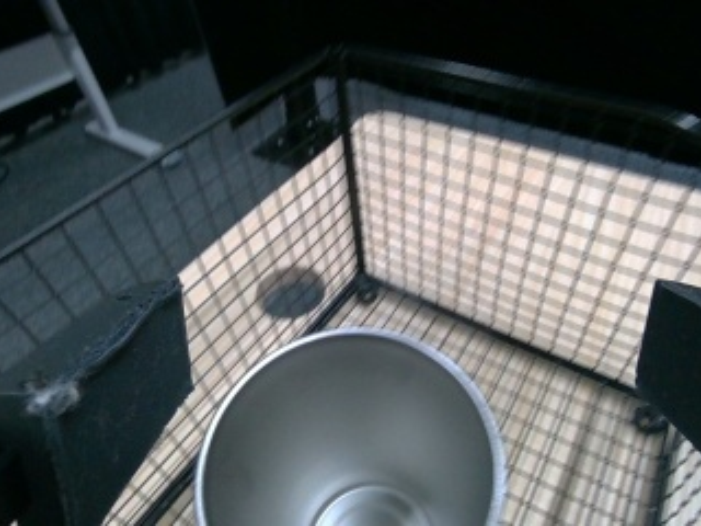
How far back from the lens is point (397,426)?
a) 0.12 m
b) 0.27 m
c) 0.18 m
d) 0.08 m
c
Point (51,152) — depth?
a) 1.87 m
b) 0.87 m
a
What distance separates point (408,465) from the camera?
a) 0.20 m
b) 0.13 m
a
How far is point (401,461) from me, looking through this camera?
a) 0.10 m
b) 0.20 m
b
How much distance separates the camera from point (174,79)?
a) 6.79 m
b) 3.92 m
c) 2.26 m
c
What's the depth to point (167,62)?
a) 1.35 m
b) 0.78 m
c) 2.36 m
c
